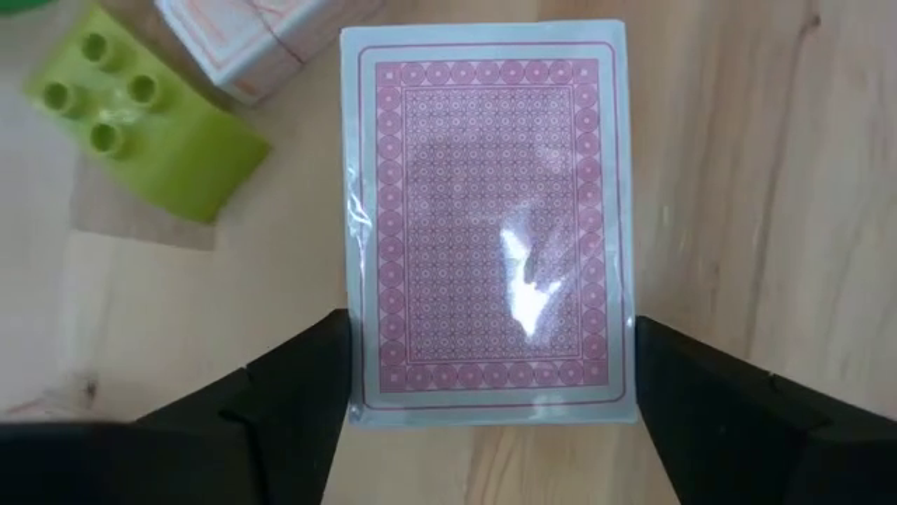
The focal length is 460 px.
the pink-backed card pack seen at x=488, y=223 camera depth (cm) ... 10.1
the lime studded brick seen at x=138, y=132 width across (cm) ... 3.1
camera depth of the lime studded brick seen at x=138, y=132 (cm) ... 11.8
